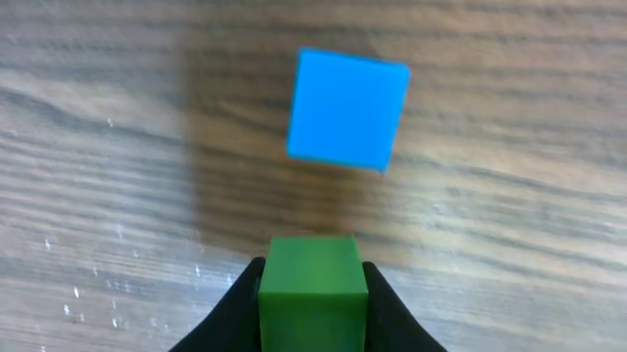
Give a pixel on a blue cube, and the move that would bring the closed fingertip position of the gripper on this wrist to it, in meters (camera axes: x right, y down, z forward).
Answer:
[349,110], offset (0.009, -0.048, -0.017)

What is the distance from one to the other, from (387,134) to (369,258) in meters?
0.056

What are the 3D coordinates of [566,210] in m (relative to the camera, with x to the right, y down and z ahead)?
(0.090, 0.011, 0.112)

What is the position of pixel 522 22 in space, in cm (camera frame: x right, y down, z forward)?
(6.4, -4.8, 9.6)

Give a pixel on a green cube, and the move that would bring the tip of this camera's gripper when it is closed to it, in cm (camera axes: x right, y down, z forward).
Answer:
(313, 284), offset (0.0, -0.5, -2.2)

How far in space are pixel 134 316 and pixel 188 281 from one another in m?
0.031

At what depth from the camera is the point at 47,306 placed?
134 mm

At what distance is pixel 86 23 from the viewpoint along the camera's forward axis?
10.1cm

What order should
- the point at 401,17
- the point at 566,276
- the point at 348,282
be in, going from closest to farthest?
the point at 348,282 → the point at 401,17 → the point at 566,276

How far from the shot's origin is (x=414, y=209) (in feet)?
0.374

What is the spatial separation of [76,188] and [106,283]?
0.041m

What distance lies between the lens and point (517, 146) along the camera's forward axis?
10.6cm

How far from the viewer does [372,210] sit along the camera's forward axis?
0.115 meters

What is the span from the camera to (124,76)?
10.5 centimetres

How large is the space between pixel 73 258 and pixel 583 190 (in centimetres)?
19.1

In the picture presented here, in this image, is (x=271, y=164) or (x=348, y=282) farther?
(x=271, y=164)

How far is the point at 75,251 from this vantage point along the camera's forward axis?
4.94 inches

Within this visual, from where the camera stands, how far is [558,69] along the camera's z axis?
3.88 inches

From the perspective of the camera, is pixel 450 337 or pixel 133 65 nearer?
pixel 133 65
